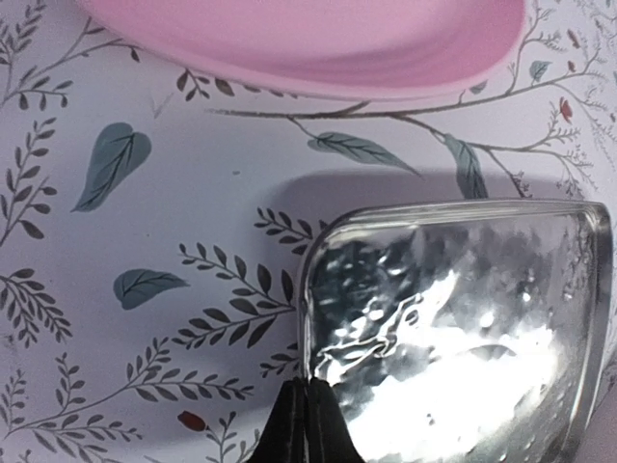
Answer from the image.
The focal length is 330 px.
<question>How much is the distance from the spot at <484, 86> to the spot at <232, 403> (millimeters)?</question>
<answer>As the crow flies, the spot at <484, 86> to the spot at <232, 403> is 158 millimeters.</answer>
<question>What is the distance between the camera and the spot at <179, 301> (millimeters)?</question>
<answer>From where the picture was taken, the spot at <179, 301> is about 92 millimeters away.</answer>
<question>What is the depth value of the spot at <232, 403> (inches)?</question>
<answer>The spot at <232, 403> lies at roughly 3.8 inches from the camera.</answer>
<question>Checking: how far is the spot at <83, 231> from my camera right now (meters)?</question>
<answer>The range from the camera to the spot at <83, 231> is 0.085 meters.</answer>
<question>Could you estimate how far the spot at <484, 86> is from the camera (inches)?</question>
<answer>The spot at <484, 86> lies at roughly 4.7 inches from the camera.</answer>
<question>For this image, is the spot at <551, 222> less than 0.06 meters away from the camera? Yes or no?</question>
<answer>no</answer>
